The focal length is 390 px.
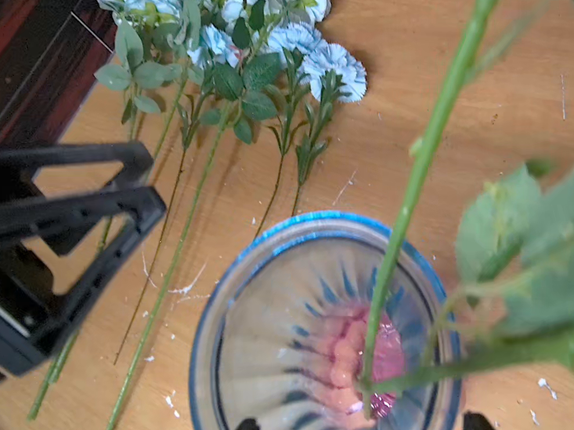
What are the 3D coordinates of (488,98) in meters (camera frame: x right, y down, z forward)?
(0.210, -0.113, 0.375)

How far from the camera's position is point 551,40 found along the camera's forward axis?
1.210 ft

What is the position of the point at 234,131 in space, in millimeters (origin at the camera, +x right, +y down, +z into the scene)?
(-58, -93, 482)

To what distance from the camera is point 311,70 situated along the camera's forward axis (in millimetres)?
447

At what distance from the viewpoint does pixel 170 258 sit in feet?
1.529

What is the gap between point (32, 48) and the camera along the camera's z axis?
2.167ft

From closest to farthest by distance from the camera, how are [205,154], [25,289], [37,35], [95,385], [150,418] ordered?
[25,289] → [150,418] → [95,385] → [205,154] → [37,35]

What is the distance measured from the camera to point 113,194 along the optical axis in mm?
192

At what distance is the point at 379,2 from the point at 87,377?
0.527 m

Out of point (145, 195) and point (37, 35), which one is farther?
point (37, 35)

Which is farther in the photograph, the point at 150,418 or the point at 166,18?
the point at 166,18

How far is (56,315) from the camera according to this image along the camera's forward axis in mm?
192

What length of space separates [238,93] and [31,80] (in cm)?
38.6

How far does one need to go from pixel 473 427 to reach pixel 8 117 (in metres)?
0.756

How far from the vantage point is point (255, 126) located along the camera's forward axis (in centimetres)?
48.7

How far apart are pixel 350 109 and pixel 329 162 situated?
2.59 inches

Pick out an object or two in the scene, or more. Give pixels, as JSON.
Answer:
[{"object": "vase", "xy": [319, 353]}]

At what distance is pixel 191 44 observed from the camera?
0.529 m
